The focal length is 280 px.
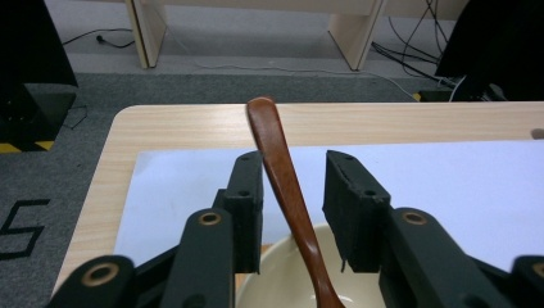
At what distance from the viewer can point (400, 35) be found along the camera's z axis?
204.9 cm

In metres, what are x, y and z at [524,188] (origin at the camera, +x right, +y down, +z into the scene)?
(0.255, 0.034, 0.278)

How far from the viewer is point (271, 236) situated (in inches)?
8.50

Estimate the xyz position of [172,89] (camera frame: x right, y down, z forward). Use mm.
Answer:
(-499, -331, 1405)

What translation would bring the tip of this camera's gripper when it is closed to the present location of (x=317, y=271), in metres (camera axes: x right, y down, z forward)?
(0.013, 0.050, 0.024)

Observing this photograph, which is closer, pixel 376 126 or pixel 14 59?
pixel 376 126

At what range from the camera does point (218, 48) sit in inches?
68.72

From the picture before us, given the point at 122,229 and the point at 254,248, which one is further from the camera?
the point at 122,229

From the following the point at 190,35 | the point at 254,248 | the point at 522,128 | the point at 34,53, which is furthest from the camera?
the point at 190,35

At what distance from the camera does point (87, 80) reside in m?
1.382

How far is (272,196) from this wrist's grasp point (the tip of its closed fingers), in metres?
0.132

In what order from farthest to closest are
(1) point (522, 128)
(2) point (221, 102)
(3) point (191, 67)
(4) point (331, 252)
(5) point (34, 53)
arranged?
(3) point (191, 67) → (2) point (221, 102) → (5) point (34, 53) → (1) point (522, 128) → (4) point (331, 252)

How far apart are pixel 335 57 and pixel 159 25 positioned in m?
1.111

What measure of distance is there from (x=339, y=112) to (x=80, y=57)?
5.552 ft

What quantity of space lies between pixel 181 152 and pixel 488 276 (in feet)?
0.808

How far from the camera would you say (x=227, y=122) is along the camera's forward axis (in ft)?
1.070

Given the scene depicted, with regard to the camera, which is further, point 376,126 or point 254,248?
point 376,126

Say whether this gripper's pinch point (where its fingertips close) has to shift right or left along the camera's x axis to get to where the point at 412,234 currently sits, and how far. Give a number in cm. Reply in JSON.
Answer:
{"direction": "right", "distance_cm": 2.2}

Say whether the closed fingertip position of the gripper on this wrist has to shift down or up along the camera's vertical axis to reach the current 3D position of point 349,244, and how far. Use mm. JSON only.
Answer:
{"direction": "down", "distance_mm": 19}

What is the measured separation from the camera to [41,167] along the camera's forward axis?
100.2 cm

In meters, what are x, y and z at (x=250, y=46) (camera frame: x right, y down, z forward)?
(-0.132, -0.698, 1.798)

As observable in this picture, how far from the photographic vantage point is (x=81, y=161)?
1.041 metres

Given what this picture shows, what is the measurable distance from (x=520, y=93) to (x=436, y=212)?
147.6 centimetres

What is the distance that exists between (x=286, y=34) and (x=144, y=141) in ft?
6.255

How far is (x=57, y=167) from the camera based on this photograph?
3.311 ft

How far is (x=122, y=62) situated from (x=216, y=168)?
1.567 m

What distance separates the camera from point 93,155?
106.2 cm
